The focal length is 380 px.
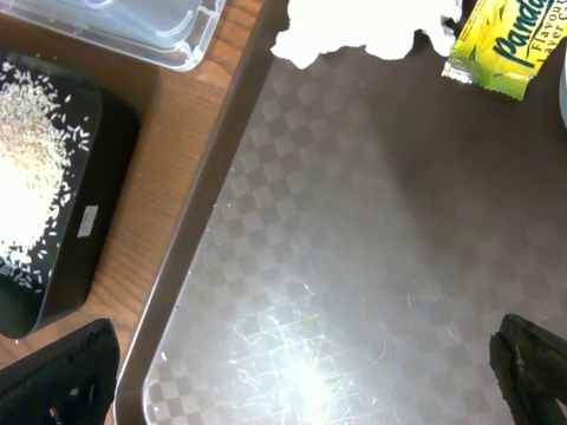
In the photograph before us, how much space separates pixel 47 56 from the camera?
314 mm

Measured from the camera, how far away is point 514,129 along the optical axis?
0.20 metres

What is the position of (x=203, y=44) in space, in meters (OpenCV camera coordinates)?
(-0.054, -0.115, 0.263)

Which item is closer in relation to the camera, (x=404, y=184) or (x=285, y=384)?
(x=404, y=184)

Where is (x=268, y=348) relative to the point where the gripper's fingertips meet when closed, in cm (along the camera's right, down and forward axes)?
(-1.3, 5.2, 14.9)

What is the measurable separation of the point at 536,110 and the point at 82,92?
31.2 cm

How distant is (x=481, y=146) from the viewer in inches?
7.99

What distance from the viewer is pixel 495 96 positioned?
201 millimetres

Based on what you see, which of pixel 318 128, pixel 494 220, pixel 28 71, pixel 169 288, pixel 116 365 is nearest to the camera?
pixel 116 365

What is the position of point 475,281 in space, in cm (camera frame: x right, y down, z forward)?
(10.4, 3.7, 20.3)

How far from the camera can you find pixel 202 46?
10.38 inches

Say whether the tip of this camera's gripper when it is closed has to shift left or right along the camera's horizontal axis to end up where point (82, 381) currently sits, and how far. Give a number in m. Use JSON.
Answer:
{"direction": "left", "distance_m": 0.047}

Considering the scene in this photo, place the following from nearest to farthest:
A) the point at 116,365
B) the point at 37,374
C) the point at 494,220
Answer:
the point at 37,374 < the point at 116,365 < the point at 494,220

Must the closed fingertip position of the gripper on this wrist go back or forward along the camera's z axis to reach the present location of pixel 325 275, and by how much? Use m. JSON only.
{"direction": "forward", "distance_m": 0.137}

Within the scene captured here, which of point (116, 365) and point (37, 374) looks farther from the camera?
point (116, 365)

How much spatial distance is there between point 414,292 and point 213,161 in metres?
0.15

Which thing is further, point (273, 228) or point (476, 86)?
point (273, 228)

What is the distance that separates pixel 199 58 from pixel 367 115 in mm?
125

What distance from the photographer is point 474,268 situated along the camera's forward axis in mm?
203

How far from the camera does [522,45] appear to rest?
7.53 inches

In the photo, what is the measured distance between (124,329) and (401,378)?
0.651ft

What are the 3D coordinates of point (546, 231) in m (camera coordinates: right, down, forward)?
(0.136, 0.010, 0.192)

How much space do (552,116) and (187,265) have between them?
0.23 meters

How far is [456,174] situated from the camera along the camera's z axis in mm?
207

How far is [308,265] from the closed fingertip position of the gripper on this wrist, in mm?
141

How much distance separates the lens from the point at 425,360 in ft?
0.69

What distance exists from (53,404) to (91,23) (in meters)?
0.27
